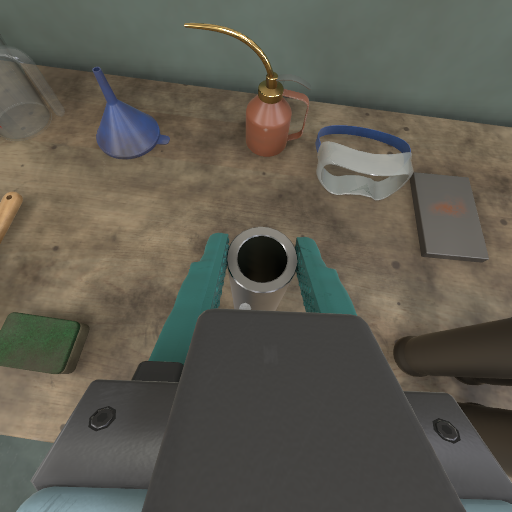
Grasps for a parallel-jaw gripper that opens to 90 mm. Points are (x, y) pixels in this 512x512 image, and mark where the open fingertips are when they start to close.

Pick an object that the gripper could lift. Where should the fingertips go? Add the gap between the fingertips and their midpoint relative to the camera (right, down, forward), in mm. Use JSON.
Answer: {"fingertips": [[95, 93], [118, 87]], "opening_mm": 36, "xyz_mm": [-235, -262, 434]}

